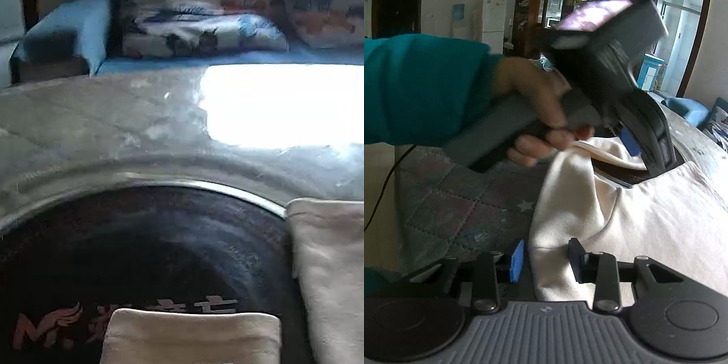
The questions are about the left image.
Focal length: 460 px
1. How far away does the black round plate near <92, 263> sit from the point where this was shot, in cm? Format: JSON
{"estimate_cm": 25.2}
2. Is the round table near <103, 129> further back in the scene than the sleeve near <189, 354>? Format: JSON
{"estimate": true}
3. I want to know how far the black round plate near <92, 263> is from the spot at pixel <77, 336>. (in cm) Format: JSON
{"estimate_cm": 5.1}
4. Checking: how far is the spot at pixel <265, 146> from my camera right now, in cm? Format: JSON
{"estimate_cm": 34.7}
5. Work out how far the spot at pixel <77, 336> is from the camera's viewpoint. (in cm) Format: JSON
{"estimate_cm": 21.0}
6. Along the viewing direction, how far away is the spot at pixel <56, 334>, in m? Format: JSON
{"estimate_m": 0.212}
